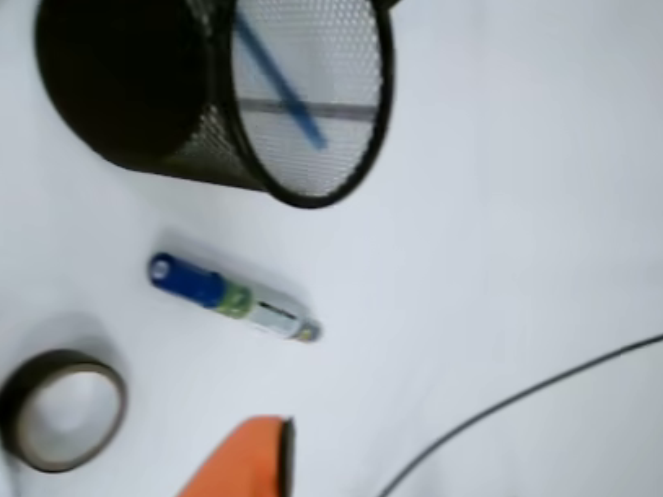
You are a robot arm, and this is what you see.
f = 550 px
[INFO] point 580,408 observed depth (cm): 71
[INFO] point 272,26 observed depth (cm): 25
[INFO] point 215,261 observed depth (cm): 30
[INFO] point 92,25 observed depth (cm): 22
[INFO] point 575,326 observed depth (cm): 64
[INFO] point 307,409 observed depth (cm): 39
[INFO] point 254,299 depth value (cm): 30
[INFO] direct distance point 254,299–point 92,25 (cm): 14
